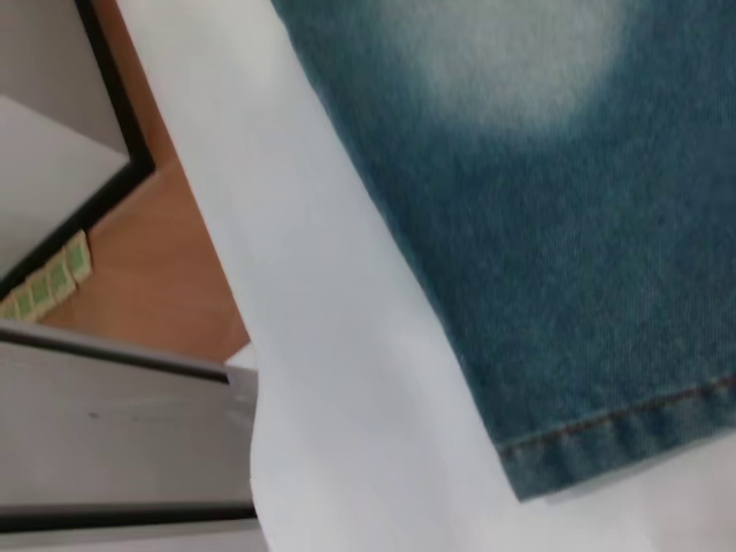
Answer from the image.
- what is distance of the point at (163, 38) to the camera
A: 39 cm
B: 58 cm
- A
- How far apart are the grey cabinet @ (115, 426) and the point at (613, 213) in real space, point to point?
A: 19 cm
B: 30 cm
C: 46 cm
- C
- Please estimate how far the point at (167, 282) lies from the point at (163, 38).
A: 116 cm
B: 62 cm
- A
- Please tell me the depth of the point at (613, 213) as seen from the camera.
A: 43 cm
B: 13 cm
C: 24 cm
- C
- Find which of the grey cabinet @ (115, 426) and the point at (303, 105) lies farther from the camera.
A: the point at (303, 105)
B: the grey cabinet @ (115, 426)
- B
